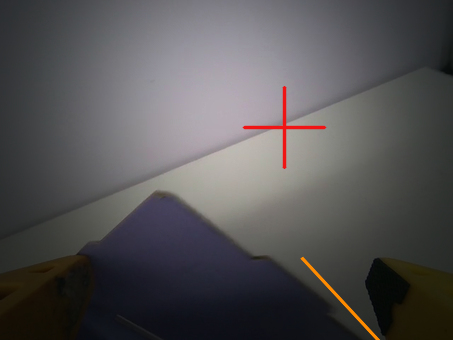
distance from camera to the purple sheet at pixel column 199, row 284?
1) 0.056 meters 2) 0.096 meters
2
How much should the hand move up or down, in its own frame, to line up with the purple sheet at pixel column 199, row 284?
0.005 meters down.
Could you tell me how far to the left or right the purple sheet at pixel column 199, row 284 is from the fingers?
0.011 meters to the left.
